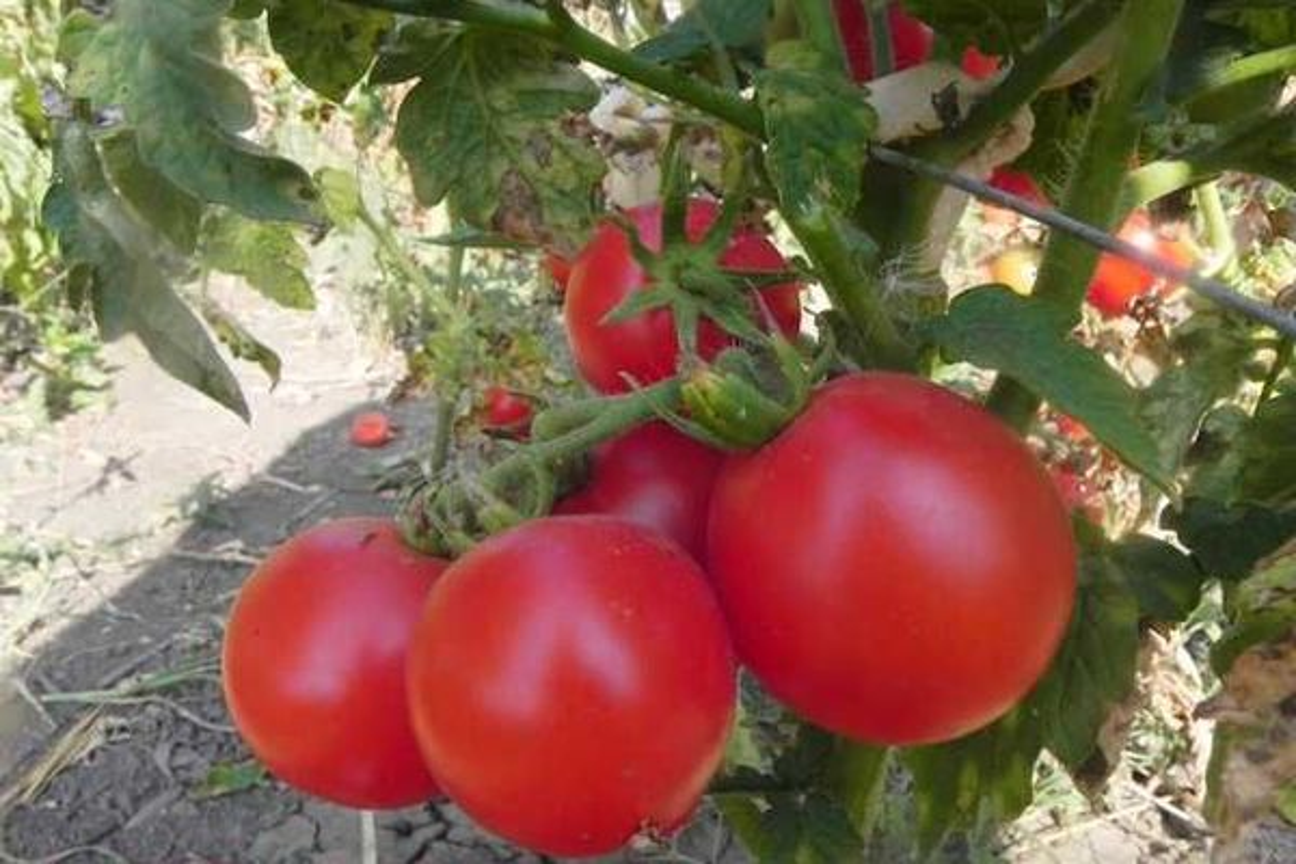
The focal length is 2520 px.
Question: Calculate the distance from the ripe red tomato @ (891, 560) to the cluster of tomatoes @ (666, 597).
Answer: 4.3 cm

Question: Calculate the distance from the tomato calyx @ (750, 394) to the spot at (873, 664).
Answer: 5.6 cm

Question: Calculate the distance from the spot at (854, 543) to the spot at (1018, 556).
Answer: 3.2 cm

Question: Estimate how far from the lens the cluster of tomatoes is.
Answer: 47.4 cm

